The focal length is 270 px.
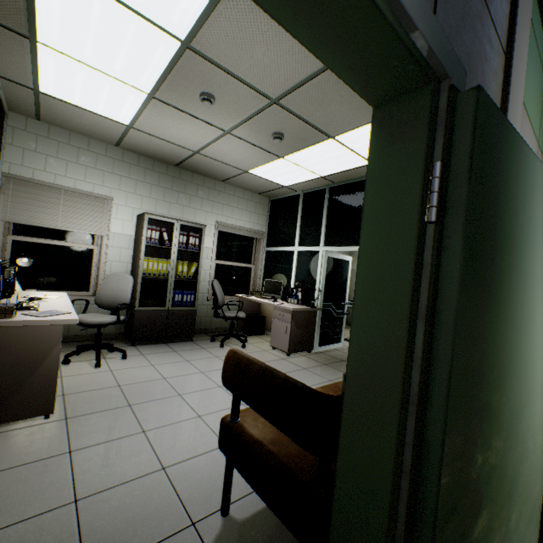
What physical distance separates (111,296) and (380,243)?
4143mm

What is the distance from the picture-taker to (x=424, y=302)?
84cm

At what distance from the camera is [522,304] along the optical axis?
116 cm

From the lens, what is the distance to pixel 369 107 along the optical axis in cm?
288

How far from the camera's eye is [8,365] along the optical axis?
7.02 ft

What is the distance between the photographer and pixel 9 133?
3793mm

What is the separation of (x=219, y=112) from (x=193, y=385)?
3.29m

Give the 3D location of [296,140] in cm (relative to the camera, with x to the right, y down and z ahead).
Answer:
(34, -180, 374)

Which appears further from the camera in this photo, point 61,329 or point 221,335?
point 221,335

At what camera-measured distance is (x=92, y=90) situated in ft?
10.1

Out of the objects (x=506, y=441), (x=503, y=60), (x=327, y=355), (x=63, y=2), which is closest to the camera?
(x=506, y=441)

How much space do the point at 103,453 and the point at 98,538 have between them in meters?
0.69

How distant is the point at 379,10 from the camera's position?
0.63m

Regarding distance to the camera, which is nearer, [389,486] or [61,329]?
[389,486]

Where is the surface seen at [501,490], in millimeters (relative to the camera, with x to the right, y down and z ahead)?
(967, 921, 1140)

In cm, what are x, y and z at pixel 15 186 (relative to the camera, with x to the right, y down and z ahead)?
(-361, -120, 383)

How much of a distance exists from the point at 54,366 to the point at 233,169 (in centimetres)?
403

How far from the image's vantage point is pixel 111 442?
6.91ft

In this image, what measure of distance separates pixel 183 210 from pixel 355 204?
331cm

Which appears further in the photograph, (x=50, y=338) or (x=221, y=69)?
(x=221, y=69)

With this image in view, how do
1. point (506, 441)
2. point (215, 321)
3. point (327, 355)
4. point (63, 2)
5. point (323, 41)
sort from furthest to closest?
point (215, 321)
point (327, 355)
point (63, 2)
point (506, 441)
point (323, 41)

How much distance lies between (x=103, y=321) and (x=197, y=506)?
106 inches

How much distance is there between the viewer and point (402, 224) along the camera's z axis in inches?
33.9
